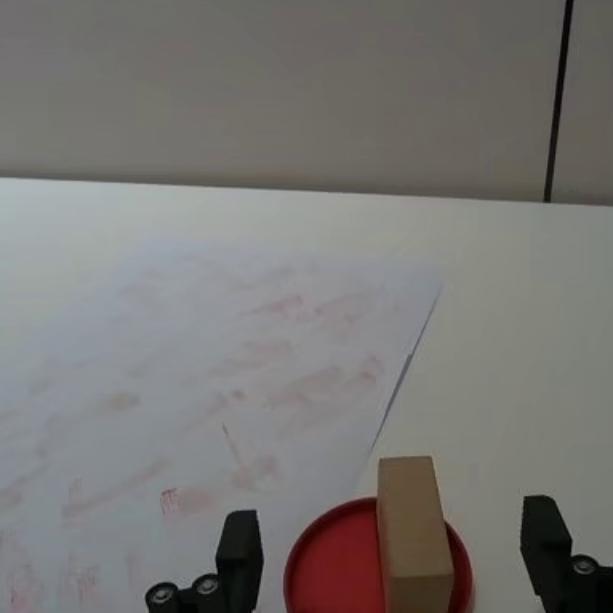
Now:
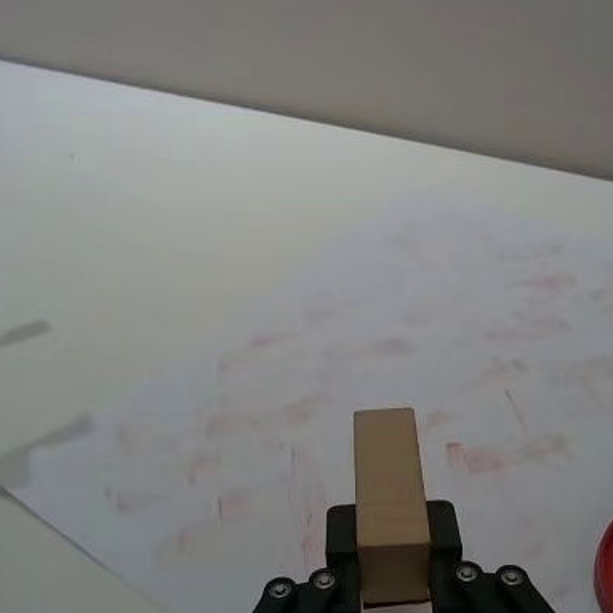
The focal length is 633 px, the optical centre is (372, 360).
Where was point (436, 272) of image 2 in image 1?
[166, 317]
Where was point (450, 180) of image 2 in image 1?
[190, 218]
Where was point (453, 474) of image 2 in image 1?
[166, 521]
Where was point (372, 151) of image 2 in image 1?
[115, 201]
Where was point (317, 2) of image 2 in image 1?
[24, 61]
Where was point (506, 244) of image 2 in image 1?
[238, 274]
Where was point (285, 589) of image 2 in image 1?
on the gripper
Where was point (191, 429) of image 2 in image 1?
out of view
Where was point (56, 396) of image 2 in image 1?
out of view
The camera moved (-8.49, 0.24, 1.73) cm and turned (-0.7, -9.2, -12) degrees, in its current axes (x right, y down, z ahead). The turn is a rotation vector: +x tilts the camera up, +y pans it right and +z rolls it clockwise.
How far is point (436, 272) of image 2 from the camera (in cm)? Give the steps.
Match in image 1: (166, 317)
Lens distortion: small
Corrected for the turn = (166, 317) rotated by (0.7, 9.2, 12) degrees = (286, 281)
Shift in x = 286 - 436 = -150 px
Pixels from centre = 286 - 372 = -86 px
Depth = (focal length × move right - pixels from centre × move ahead) / shift = (633 × (-8.49) - (-86) × 1.73) / (-150) = (-5374.17 - (-148.78)) / (-150) = -5225.39 / (-150) = 34.8 cm
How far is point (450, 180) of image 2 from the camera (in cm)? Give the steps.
Match in image 1: (190, 218)
Lens distortion: small
Corrected for the turn = (190, 218) rotated by (0.7, 9.2, 12) degrees = (328, 191)
Shift in x = 328 - 450 = -122 px
Pixels from centre = 328 - 372 = -44 px
Depth = (focal length × move right - pixels from centre × move ahead) / shift = (633 × (-8.49) - (-44) × 1.73) / (-122) = (-5374.17 - (-76.12)) / (-122) = -5298.05 / (-122) = 43.4 cm
